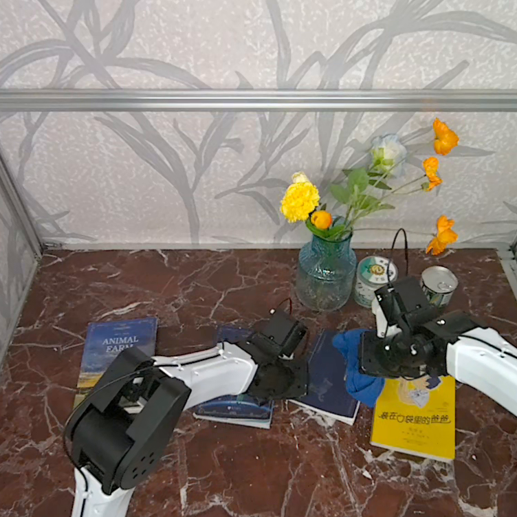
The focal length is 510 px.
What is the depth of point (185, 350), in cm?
105.5
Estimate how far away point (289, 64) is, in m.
0.939
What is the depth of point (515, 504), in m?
0.852
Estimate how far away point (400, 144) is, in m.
1.033
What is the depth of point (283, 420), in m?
0.953
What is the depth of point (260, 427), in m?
0.933
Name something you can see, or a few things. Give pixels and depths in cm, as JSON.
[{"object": "glass vase teal", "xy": [324, 273], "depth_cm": 103.0}, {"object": "yellow orange flower bouquet", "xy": [358, 190], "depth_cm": 94.6}, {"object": "open silver tin can", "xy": [436, 287], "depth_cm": 109.0}]
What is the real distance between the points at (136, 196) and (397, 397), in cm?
71.6
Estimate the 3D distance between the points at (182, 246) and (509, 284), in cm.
78.2
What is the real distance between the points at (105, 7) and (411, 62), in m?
0.550
